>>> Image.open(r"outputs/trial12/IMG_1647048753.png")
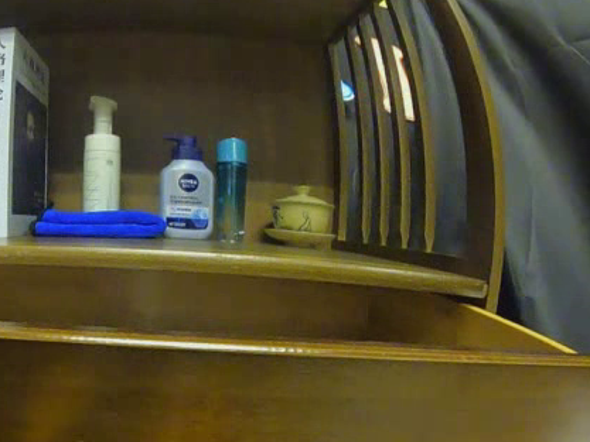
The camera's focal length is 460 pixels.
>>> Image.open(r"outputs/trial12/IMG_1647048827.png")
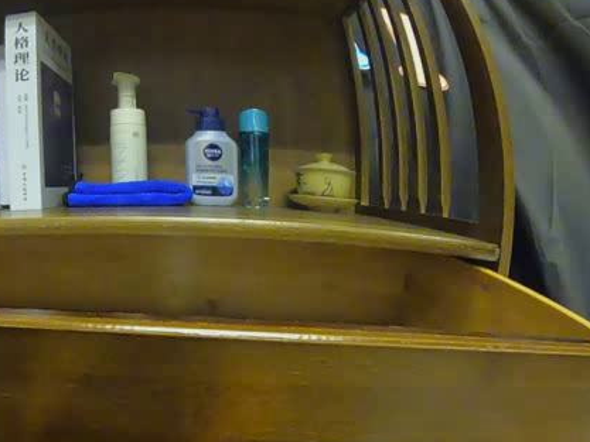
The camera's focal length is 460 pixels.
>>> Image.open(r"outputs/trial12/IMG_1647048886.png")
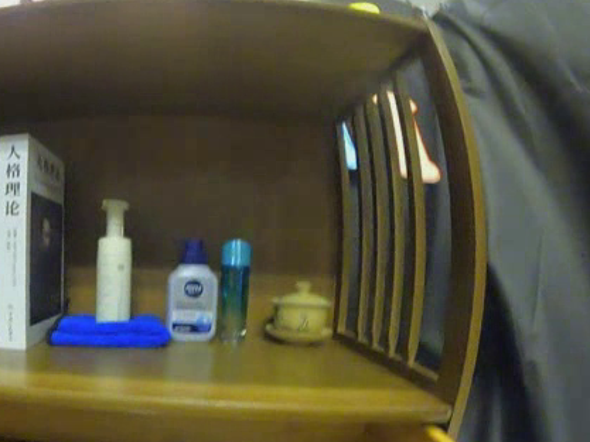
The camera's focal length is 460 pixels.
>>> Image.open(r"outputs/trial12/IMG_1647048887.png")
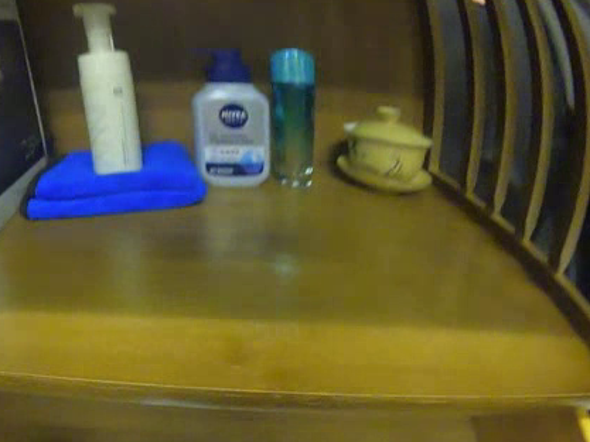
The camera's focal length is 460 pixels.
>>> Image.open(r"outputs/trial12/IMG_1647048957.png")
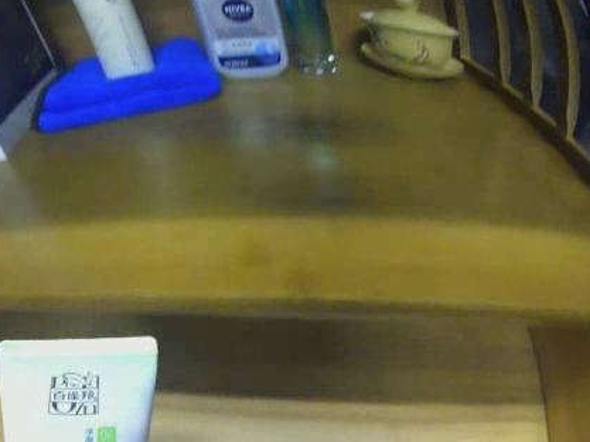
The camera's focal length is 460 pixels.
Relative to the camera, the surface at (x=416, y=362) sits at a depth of 29 centimetres.
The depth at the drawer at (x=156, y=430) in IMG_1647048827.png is 12 centimetres.
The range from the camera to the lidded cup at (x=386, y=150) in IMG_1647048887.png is 41 centimetres.
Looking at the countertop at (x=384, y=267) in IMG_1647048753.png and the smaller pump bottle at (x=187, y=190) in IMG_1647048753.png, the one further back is the smaller pump bottle.
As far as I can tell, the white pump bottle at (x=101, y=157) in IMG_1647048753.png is 50 centimetres from the camera.
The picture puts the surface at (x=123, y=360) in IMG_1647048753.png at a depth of 12 centimetres.
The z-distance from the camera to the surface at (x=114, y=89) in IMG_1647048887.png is 35 centimetres.
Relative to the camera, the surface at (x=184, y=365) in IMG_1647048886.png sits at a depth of 40 centimetres.
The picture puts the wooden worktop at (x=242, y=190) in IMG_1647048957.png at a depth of 24 centimetres.
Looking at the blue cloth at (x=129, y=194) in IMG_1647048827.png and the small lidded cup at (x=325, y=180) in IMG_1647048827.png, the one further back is the small lidded cup.
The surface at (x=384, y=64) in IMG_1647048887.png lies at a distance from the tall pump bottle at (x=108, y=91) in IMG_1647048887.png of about 29 centimetres.
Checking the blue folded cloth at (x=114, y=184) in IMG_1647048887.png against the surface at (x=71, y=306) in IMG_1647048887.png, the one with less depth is the surface at (x=71, y=306) in IMG_1647048887.png.
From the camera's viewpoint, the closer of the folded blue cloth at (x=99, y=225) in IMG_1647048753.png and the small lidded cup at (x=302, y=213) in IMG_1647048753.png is the folded blue cloth.
